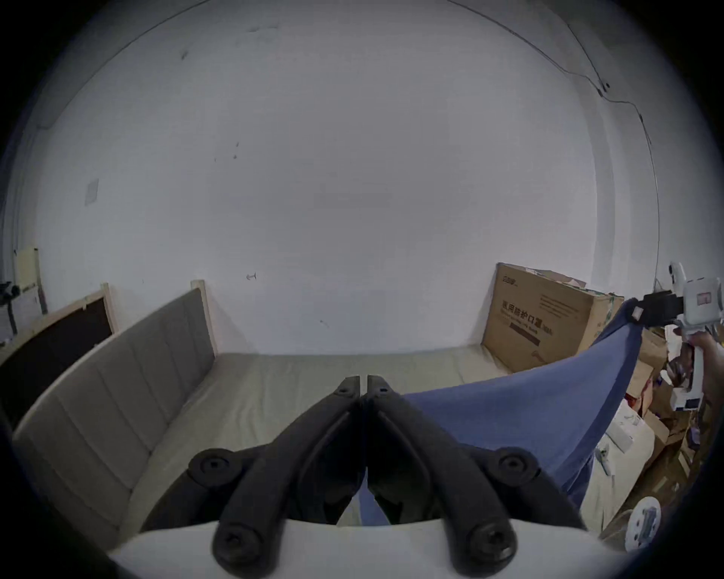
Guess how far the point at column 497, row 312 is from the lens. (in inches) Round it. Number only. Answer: 41
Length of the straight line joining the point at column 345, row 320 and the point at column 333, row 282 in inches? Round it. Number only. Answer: 8
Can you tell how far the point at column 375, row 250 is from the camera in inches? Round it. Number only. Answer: 37
